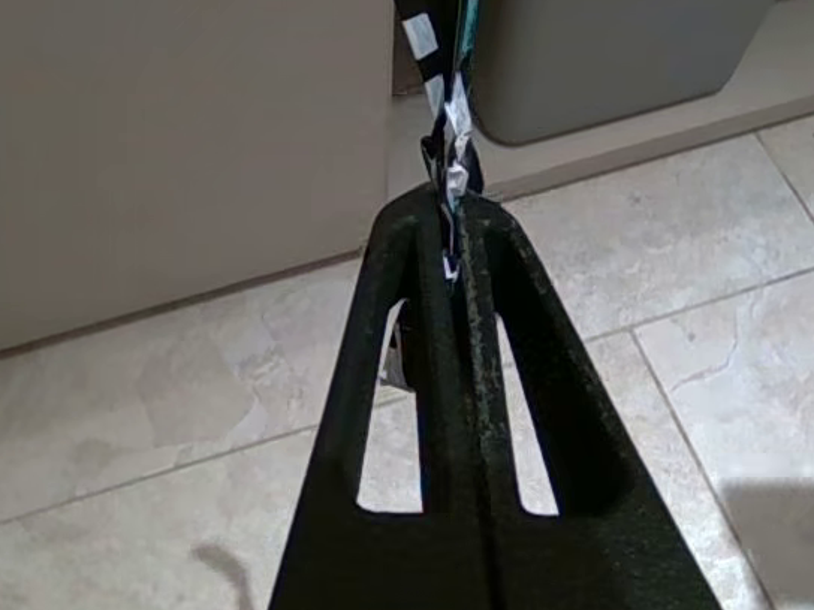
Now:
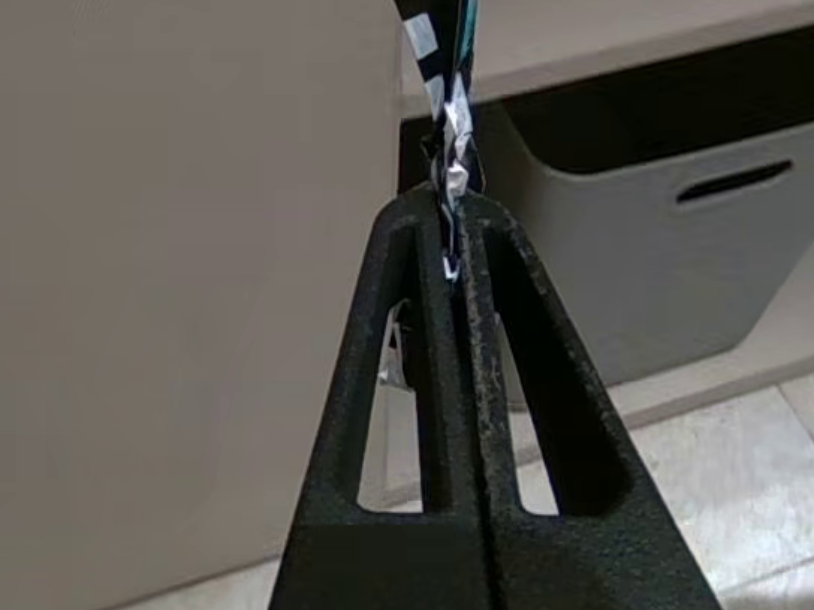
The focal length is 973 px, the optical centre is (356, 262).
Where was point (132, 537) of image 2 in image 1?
[156, 232]
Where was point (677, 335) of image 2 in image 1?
[661, 69]
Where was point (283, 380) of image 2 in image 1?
[294, 62]
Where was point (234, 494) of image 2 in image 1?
[248, 192]
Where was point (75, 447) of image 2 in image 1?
[106, 119]
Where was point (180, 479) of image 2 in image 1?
[200, 168]
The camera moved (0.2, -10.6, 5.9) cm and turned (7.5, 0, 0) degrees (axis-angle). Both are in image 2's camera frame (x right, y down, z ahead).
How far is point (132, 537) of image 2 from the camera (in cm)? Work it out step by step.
Match in image 1: (156, 232)
Lens distortion: small
Without the rotation = (156, 232) rotated by (-7.5, 0, 0) degrees = (155, 360)
Disparity in y = 360 − 537 = -177 px
Pixels from centre = 360 − 262 = 98 px
Depth = (focal length × move down − pixels from centre × move ahead) / disparity = (973 × (-10.6) − 98 × 5.9) / (-177) = (-10313.8 − 578.2) / (-177) = -10892 / (-177) = 61.5 cm
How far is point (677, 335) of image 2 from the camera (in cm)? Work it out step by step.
Match in image 1: (661, 69)
Lens distortion: small
Without the rotation = (661, 69) rotated by (-7.5, 0, 0) degrees = (656, 199)
Disparity in y = 199 − 335 = -136 px
Pixels from centre = 199 − 262 = -63 px
Depth = (focal length × move down − pixels from centre × move ahead) / disparity = (973 × (-10.6) − (-63) × 5.9) / (-136) = (-10313.8 − (-371.7)) / (-136) = -9942.1 / (-136) = 73.1 cm
